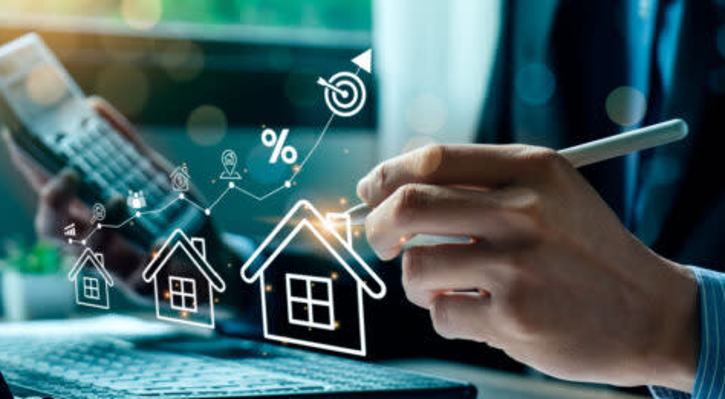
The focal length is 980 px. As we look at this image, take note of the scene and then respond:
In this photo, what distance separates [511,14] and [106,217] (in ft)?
2.78

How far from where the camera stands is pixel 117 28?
1.65 m

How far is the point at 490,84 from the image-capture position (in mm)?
1418

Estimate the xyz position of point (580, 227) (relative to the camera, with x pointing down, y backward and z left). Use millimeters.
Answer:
(15, -535, -116)

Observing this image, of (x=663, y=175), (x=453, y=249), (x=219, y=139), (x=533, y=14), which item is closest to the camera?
(x=453, y=249)

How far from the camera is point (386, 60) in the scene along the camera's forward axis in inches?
70.9

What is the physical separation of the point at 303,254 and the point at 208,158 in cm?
11

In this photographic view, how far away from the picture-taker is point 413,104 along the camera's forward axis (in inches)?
70.6

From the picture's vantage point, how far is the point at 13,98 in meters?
0.86

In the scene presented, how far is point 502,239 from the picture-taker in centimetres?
53

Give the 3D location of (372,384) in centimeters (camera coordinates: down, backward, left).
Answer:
(11, -59, -1)

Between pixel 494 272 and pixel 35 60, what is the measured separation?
554mm

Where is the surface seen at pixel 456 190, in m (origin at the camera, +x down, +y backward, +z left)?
(0.00, -0.51, -0.05)

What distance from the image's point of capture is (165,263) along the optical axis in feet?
2.26

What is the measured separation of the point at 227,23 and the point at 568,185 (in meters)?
1.36

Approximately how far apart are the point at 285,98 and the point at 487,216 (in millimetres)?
1138

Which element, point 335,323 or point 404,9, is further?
point 404,9

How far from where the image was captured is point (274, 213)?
606 mm

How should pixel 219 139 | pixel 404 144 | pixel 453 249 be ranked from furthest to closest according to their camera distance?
pixel 404 144 → pixel 219 139 → pixel 453 249

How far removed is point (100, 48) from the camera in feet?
5.34

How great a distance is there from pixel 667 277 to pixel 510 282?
102 millimetres

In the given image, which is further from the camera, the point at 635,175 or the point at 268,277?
the point at 635,175

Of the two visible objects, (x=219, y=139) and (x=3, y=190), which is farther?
(x=3, y=190)
